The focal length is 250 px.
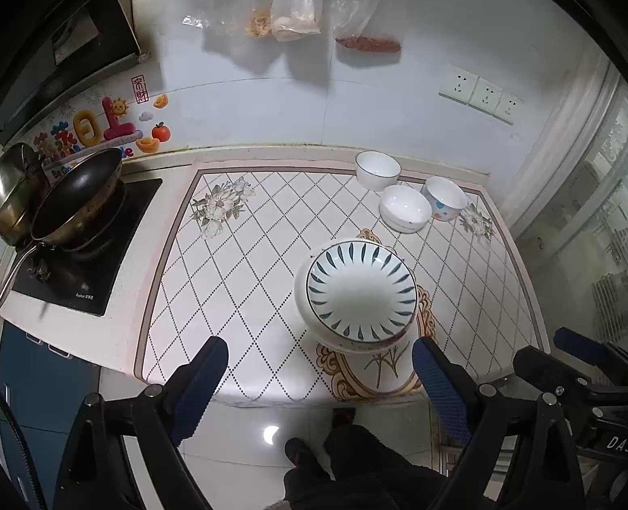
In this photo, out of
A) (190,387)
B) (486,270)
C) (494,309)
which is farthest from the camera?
(486,270)

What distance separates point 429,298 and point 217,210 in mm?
478

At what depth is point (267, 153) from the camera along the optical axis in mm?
612

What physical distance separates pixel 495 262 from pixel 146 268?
791 millimetres

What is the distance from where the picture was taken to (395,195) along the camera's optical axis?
51.5 centimetres

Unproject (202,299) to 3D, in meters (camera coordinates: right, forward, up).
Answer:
(-0.195, 0.398, -0.076)

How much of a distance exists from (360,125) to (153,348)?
2.160 ft

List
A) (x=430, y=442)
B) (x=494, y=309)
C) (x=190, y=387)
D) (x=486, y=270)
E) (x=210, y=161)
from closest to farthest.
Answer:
(x=190, y=387), (x=494, y=309), (x=486, y=270), (x=210, y=161), (x=430, y=442)

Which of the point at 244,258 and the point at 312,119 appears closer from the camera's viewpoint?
the point at 244,258

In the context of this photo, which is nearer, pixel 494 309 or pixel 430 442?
pixel 494 309

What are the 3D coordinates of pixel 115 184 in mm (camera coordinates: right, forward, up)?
(-434, 398, 162)

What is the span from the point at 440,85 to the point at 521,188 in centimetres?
38.4

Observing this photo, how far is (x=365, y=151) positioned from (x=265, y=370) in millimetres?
537

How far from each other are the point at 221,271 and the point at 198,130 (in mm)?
400

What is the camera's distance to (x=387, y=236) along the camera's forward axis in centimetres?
50.4

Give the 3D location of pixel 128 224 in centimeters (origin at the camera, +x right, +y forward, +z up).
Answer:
(-44.9, 47.8, 8.0)

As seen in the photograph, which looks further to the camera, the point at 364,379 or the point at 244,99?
the point at 244,99

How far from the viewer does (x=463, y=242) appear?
516mm

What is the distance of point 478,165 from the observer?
61.7 centimetres

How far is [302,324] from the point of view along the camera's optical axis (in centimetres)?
38.9

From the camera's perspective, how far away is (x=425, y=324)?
0.398 meters

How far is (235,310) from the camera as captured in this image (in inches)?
15.48

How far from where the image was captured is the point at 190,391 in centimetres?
7.2
